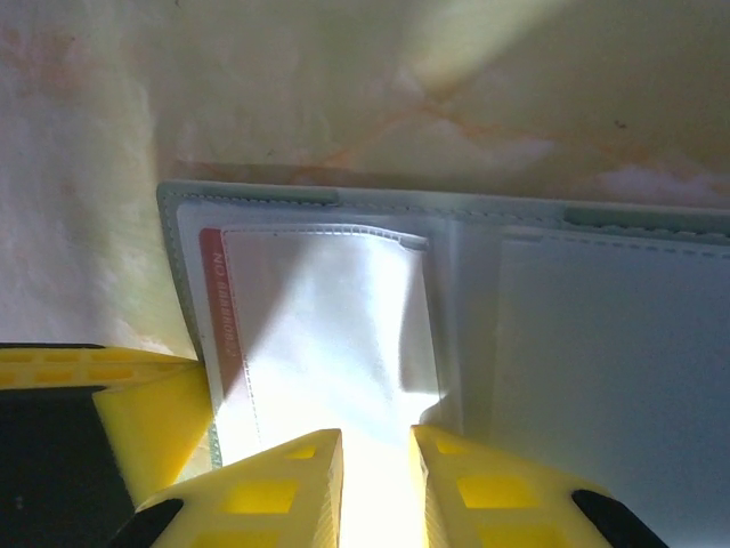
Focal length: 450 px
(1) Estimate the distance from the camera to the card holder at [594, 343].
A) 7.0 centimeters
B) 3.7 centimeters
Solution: A
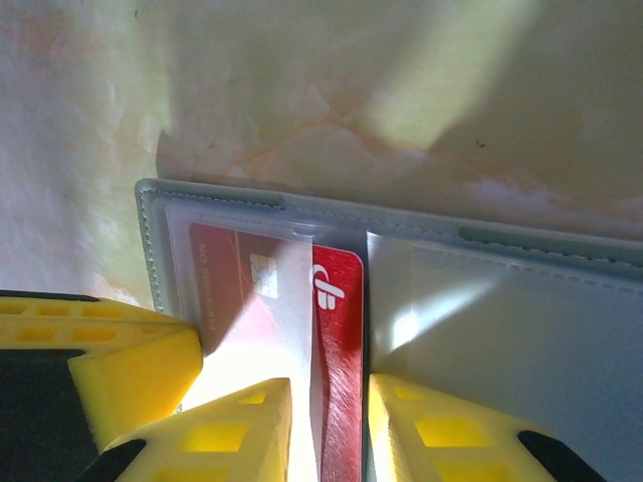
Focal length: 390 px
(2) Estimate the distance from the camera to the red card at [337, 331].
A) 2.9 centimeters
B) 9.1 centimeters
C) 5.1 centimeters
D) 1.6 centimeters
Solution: B
